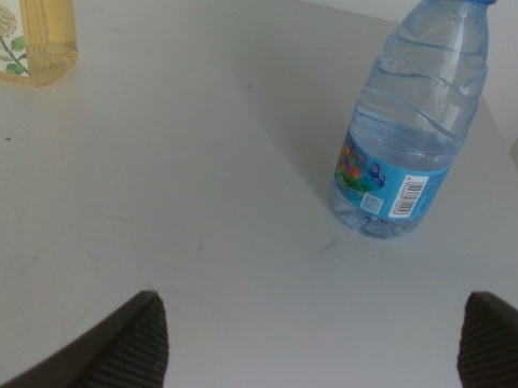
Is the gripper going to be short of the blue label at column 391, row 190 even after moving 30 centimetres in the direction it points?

No

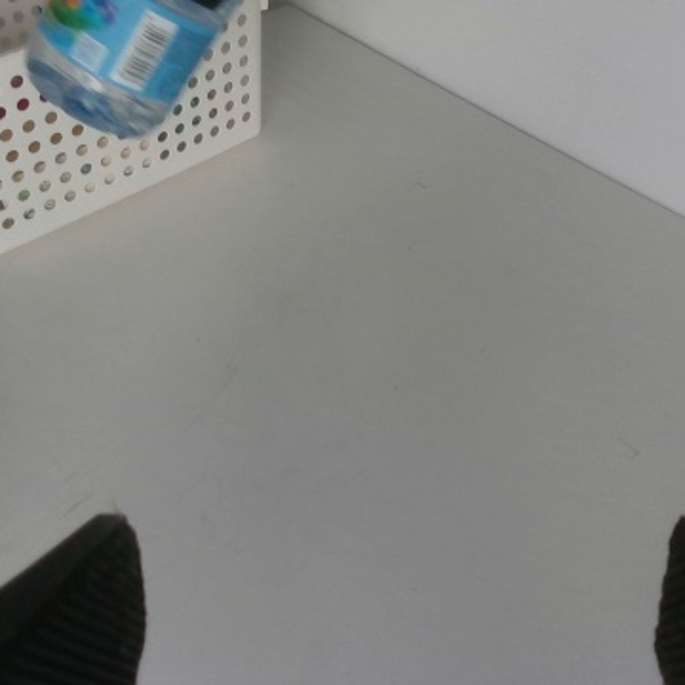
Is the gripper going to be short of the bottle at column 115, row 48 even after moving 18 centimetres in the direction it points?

Yes

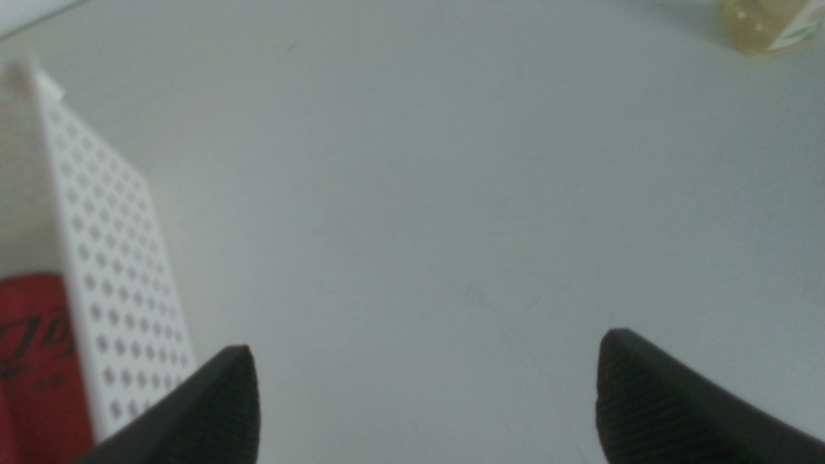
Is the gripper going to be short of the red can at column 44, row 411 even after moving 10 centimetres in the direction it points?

Yes

